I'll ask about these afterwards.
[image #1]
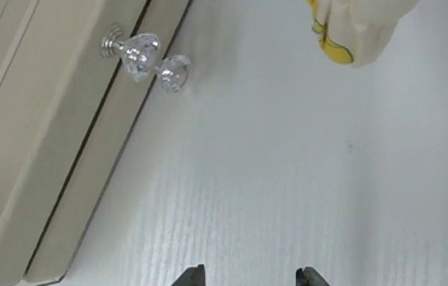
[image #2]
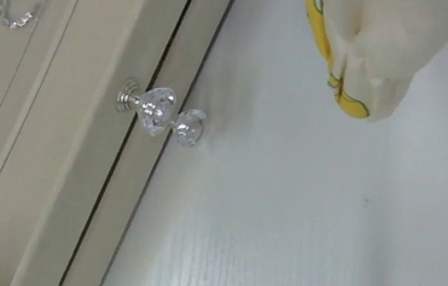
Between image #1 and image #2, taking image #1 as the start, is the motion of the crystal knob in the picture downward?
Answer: Yes
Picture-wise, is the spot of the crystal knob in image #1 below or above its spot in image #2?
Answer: Above
